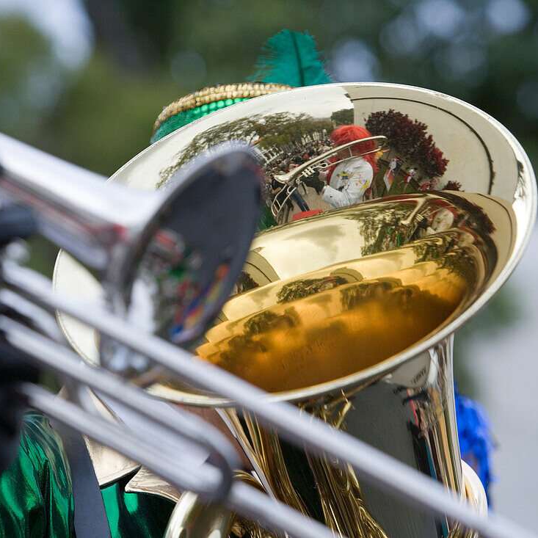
1. would the green feather be more than 0.4 feet across
[A] Yes
[B] No
B
2. What's the range from the camera to the gold brass instrument located at 352,299?
[A] 4 feet
[B] 3 feet
[C] 1 foot
[D] 2 feet
A
3. The green feather is how far from the camera?
[A] 10 feet
[B] 5 feet
B
4. Does the width of the gold brass instrument located at 352,299 exceed 2.4 feet?
[A] No
[B] Yes
A
